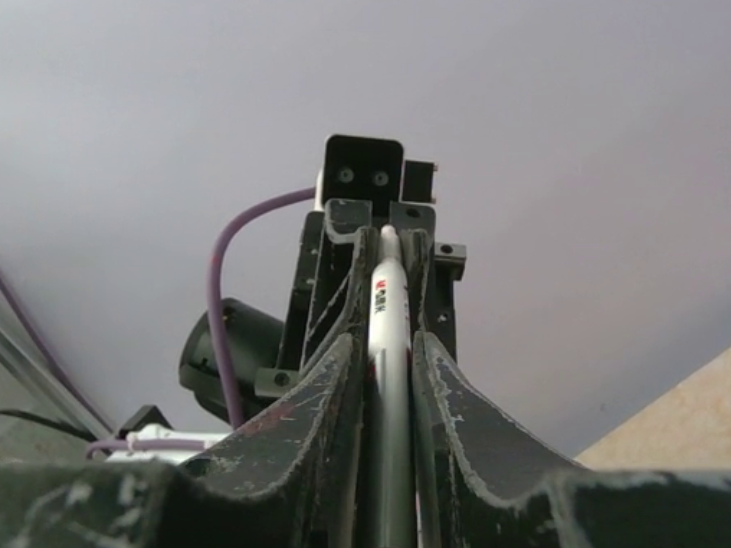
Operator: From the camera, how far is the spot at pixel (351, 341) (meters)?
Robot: ~0.135 m
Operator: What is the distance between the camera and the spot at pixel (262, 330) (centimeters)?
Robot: ~34.0 cm
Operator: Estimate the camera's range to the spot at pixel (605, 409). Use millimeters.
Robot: ~786 mm
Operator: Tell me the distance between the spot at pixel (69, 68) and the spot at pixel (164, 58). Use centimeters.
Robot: ~10.1 cm
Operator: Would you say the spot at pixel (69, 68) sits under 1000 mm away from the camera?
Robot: yes
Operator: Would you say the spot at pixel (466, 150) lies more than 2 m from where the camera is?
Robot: no
